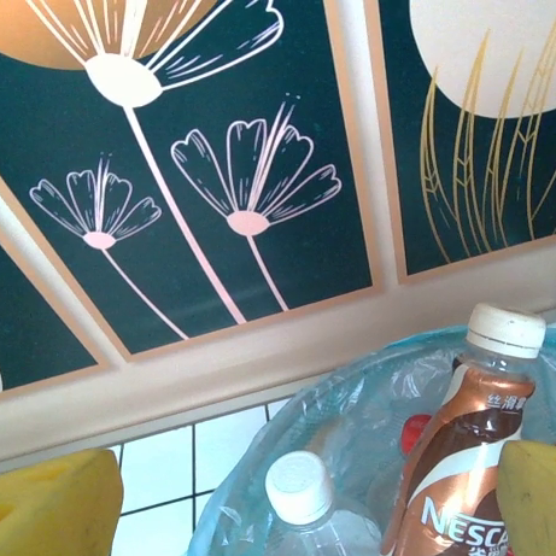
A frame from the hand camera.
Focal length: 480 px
Which way to the bag-lined bin at x=271, y=434 from the tool tip, left or right?
(A) right
(B) left
B
Ignoring left-right and up-down, how far ahead of the fingers along the tool axis is the bag-lined bin at x=271, y=434?
(A) 23.8 cm
(B) 13.7 cm
(C) 41.4 cm
B
